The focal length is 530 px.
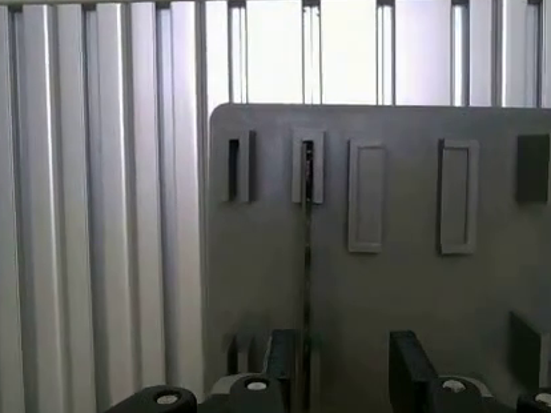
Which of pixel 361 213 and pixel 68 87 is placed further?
pixel 68 87

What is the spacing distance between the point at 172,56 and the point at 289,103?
0.07 metres

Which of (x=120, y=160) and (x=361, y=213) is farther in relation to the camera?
(x=120, y=160)

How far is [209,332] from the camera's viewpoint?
287mm

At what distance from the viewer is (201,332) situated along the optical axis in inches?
11.48

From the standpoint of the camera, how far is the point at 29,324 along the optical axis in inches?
11.75

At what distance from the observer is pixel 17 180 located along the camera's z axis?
0.29m

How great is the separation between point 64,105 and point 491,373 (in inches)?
10.67

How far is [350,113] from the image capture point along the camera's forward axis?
0.27 m

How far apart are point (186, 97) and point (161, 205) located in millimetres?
60

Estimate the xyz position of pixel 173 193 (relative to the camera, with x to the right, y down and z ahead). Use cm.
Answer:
(-5.5, -0.7, 28.9)

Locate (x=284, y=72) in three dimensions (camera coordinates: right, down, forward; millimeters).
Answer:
(5, -72, 278)

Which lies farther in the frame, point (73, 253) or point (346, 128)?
point (73, 253)

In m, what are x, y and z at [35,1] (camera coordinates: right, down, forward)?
(-0.129, -0.110, 0.283)

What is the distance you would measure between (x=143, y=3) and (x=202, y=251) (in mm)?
137

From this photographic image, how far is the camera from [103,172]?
289mm

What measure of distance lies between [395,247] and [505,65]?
11.3cm

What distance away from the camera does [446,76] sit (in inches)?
10.69

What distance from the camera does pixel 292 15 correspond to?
0.28 m

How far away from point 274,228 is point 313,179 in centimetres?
4.1

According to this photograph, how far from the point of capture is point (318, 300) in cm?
28.0
